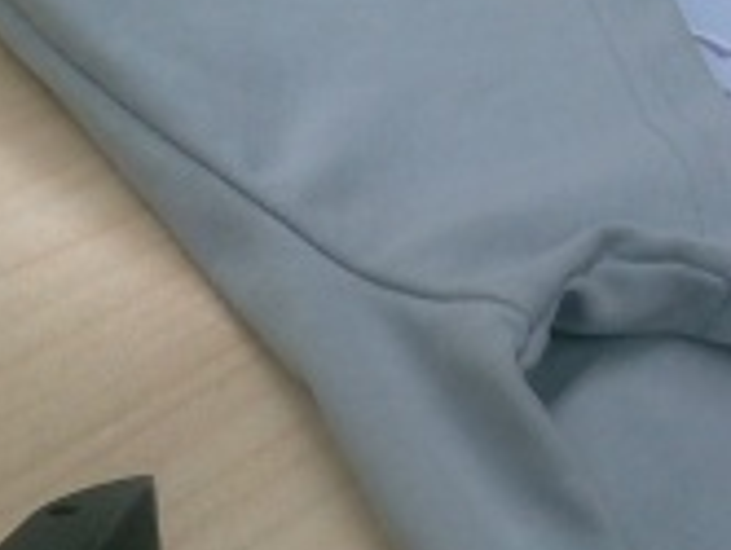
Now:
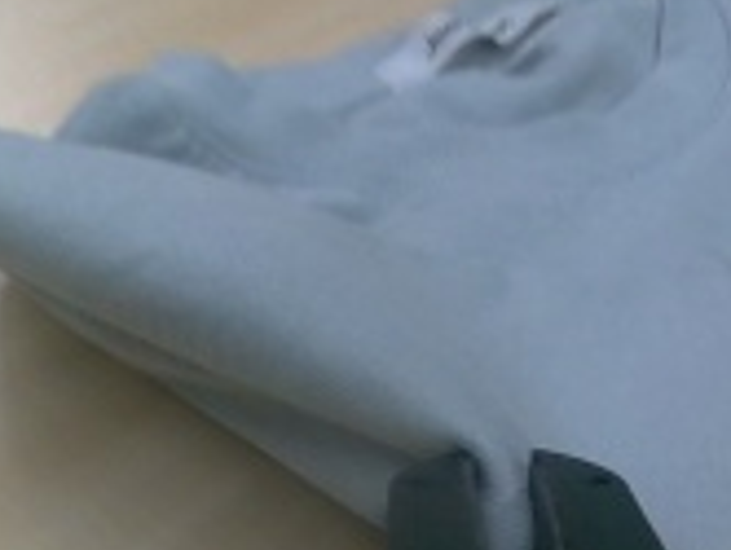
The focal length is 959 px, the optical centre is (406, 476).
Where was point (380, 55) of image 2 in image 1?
out of view
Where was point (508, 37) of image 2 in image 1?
out of view
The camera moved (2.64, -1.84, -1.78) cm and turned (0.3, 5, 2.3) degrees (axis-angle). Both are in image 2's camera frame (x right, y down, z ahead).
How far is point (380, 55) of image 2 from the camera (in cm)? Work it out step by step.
Match in image 1: out of view, so can't triangulate
Estimated depth ≈ 22.5 cm
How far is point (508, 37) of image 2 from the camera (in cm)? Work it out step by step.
Match in image 1: out of view, so can't triangulate
Estimated depth ≈ 22.3 cm
